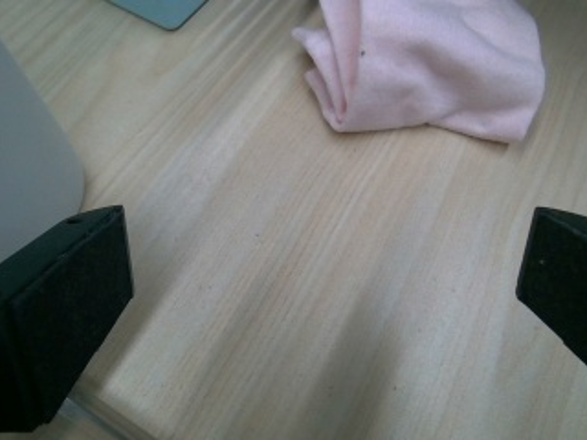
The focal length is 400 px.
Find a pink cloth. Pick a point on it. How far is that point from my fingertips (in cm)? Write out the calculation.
Where the fingertips would meet: pixel (332, 227), depth ≈ 11.2 cm
Pink cloth: pixel (431, 70), depth ≈ 15.6 cm
Ahead = object depth − fingertip depth = 15.6 − 11.2 = 4.4 cm
Right of the fingertips ≈ 4.3 cm
Down from the fingertips ≈ -6.1 cm
Total distance = √(ahead² + right² + down²) = √(4.4² + 4.3² + (-6.1)²) = 8.7 cm
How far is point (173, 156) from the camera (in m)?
0.160
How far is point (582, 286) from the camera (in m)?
0.071
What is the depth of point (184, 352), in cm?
13.1
